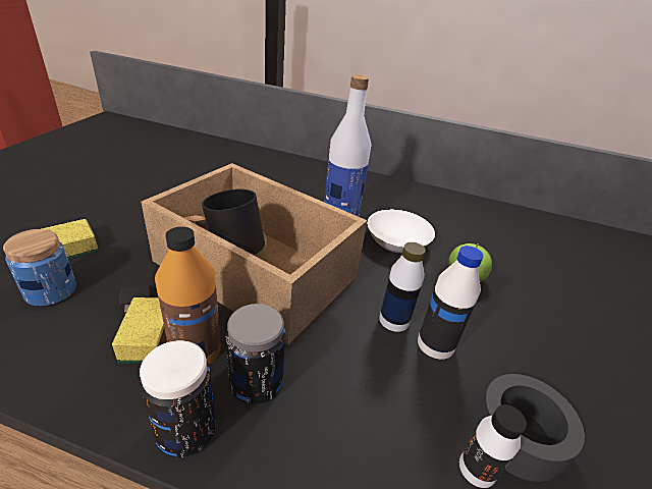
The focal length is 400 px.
Now find how far the jar at (256,352) is from the bottle at (492,446). Use millimeters. A rough figure will do. Leave out the unit. -> 264
Now find how far the surface at (226,205) is from the sponge at (140,331). Use millimeters. A rough figure will do. Leave out the unit. -> 239
Now find how far the surface at (510,301) is from the surface at (45,217). Use millimeters. A rough figure will do. Leave out the unit. -> 884
Now find how far the surface at (483,199) is from the surface at (414,268). Use millimeters. A rough figure will do. Leave out the unit. -> 555
Now find how far the surface at (292,311) is from the surface at (634,399). Use millimeters. A rough figure will do. Leave out the unit. -> 496
Please report the distance between the lens and the bottle at (492,446). Use millimeters. A rough figure will do. Leave out the unit. -> 410
